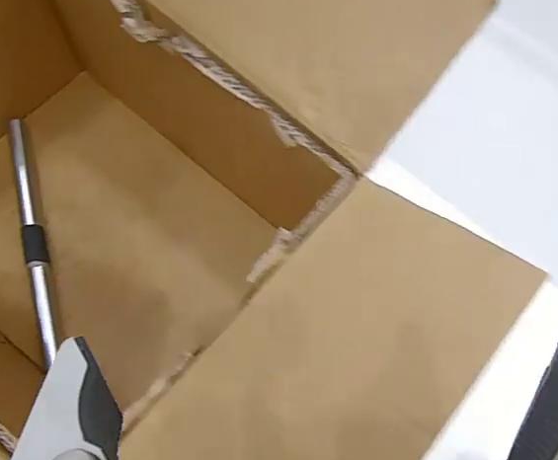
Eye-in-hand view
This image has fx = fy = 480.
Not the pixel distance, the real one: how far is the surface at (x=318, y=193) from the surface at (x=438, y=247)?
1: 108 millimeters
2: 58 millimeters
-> 1
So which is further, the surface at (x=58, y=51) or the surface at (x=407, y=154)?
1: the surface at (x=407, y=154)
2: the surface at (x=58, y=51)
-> 1
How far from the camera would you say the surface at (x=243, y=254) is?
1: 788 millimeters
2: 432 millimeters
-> 2
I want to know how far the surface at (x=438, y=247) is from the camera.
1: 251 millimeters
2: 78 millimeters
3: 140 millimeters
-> 1
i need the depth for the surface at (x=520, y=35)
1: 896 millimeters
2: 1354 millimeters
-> 2
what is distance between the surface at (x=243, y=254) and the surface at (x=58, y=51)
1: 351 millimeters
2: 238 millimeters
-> 2
